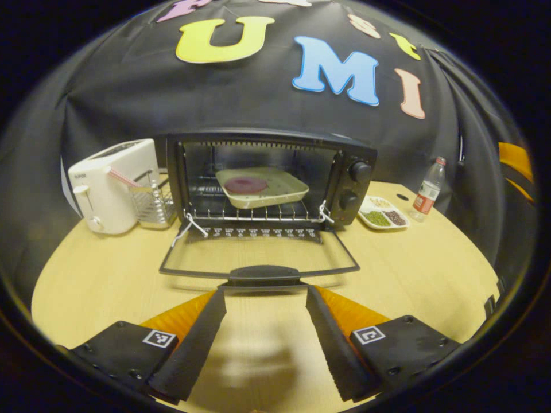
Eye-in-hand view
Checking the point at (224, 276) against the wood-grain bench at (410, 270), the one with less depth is the point at (224, 276).
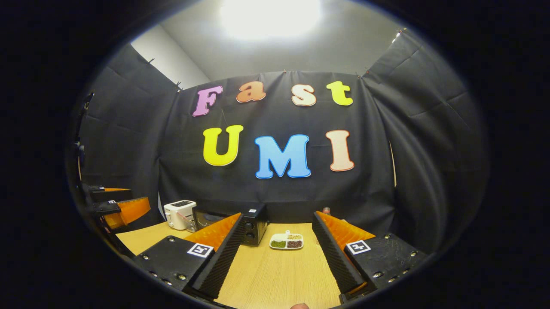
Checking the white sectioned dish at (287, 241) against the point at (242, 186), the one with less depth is the white sectioned dish at (287, 241).
